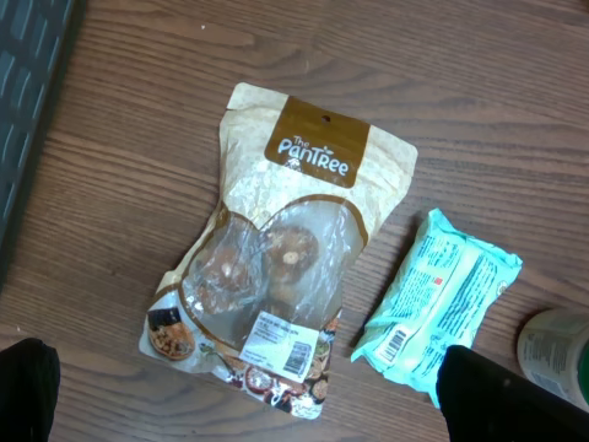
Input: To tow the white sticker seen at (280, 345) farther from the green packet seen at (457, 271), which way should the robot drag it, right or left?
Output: left
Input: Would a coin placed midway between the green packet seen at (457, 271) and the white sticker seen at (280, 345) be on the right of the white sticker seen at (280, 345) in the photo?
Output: yes
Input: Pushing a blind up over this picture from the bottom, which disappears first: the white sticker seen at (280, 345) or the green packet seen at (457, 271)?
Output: the white sticker
